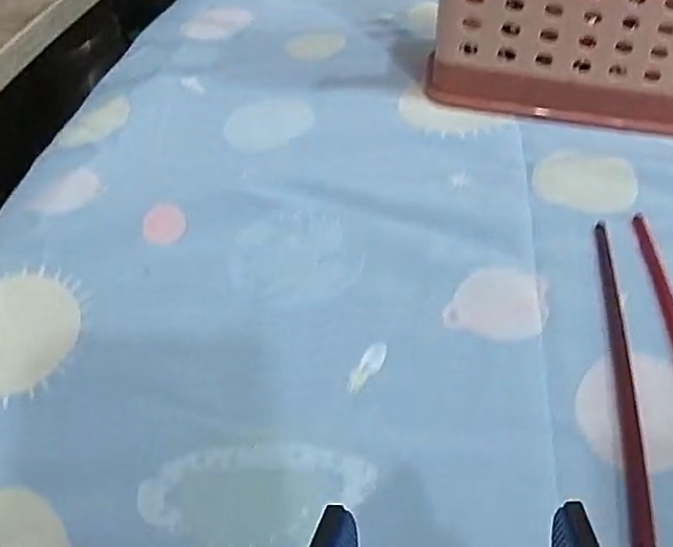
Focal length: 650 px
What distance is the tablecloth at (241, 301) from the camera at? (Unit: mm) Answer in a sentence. The tablecloth at (241, 301) sits 243 mm from the camera.
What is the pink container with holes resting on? On the blue patterned cloth
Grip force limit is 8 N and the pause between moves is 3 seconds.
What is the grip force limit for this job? 8 N
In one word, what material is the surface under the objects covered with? Fabric
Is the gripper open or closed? The gripper is open.
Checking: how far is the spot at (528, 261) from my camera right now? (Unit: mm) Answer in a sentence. As far as I can tell, the spot at (528, 261) is 249 mm from the camera.
